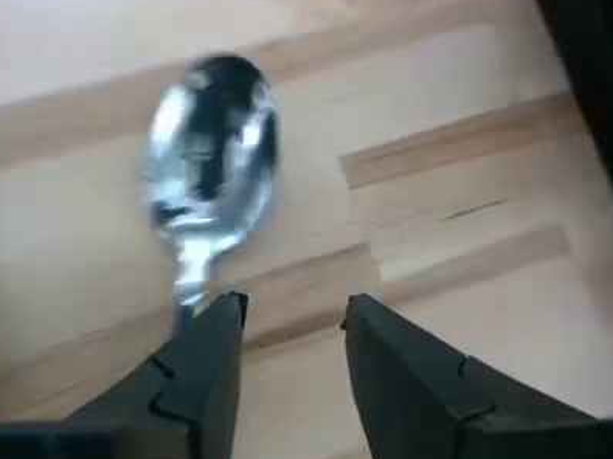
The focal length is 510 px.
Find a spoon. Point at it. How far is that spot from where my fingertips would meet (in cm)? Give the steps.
Where the fingertips would meet: at (305, 322), depth ≈ 10.9 cm
Spoon: at (213, 154), depth ≈ 14.2 cm
Ahead = object depth - fingertip depth = 14.2 - 10.9 = 3.3 cm
Right of the fingertips ≈ -2.3 cm
Down from the fingertips ≈ -4.1 cm
Total distance = √(ahead² + right² + down²) = √(3.3² + (-2.3)² + (-4.1)²) = 5.7 cm
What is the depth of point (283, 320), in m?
0.148
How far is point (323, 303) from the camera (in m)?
0.151
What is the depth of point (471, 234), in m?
0.159
